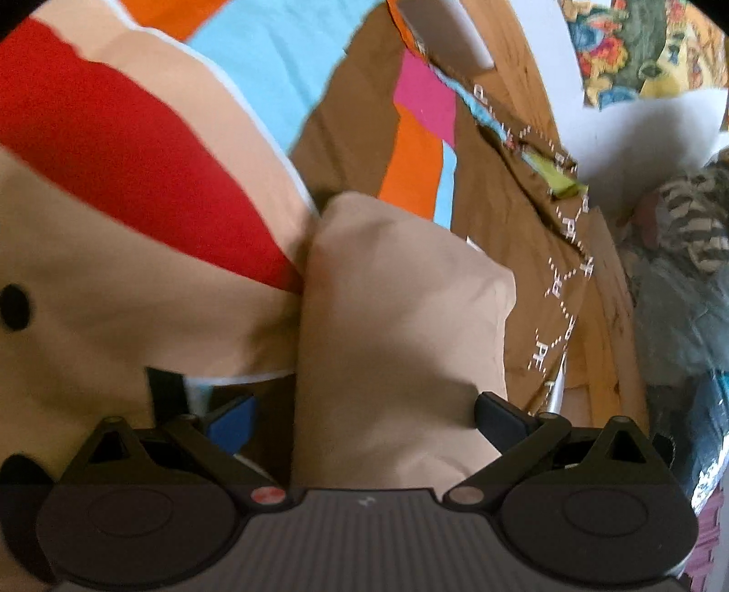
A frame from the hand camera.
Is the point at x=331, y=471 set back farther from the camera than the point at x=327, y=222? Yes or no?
no

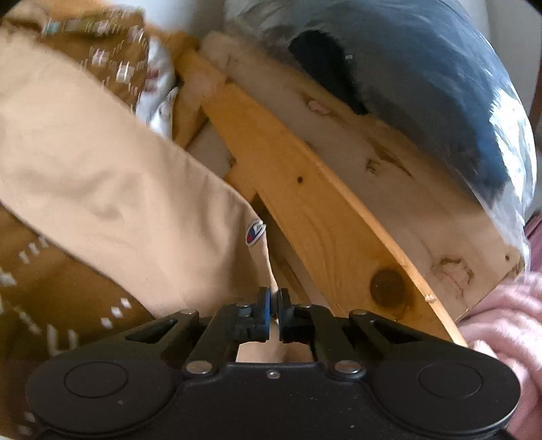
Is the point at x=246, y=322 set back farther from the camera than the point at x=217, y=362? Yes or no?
yes

